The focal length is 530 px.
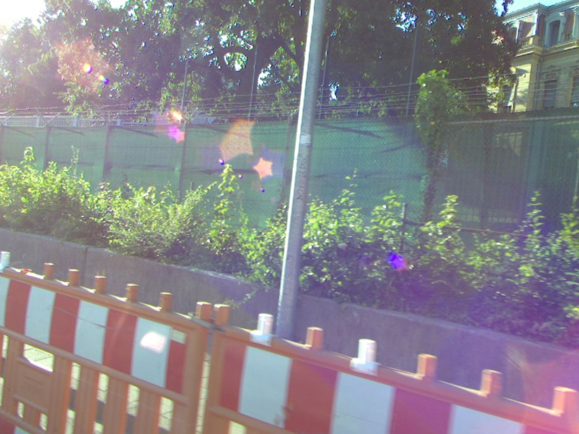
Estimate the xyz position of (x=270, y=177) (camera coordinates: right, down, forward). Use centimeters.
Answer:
(-29, -59, 848)

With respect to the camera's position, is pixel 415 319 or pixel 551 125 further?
pixel 551 125

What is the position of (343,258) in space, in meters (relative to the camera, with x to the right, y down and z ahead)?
(0.58, 0.42, 5.62)

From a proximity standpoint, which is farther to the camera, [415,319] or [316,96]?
[316,96]

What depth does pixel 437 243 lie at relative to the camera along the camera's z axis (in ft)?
16.3

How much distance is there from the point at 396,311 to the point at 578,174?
2683mm

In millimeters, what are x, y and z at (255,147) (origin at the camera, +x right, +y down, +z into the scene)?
(-555, -1094, 8742)

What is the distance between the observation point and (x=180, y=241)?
7.00m

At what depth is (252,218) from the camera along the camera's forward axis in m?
8.69

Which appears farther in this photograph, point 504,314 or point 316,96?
point 316,96

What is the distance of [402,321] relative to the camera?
463 centimetres

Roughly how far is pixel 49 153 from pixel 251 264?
8157 millimetres

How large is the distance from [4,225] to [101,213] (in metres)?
1.76

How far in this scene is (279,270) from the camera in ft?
18.3

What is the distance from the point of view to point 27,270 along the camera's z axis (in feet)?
25.2

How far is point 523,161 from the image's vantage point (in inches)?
242

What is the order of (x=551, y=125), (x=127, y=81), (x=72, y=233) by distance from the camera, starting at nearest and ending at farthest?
(x=551, y=125), (x=72, y=233), (x=127, y=81)

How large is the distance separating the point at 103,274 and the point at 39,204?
2003 millimetres

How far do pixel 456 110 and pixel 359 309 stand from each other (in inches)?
121

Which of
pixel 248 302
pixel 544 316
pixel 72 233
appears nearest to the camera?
pixel 544 316

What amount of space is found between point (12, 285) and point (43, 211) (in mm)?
1246

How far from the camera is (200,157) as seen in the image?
31.1 ft

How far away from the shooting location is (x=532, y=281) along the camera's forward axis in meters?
4.47
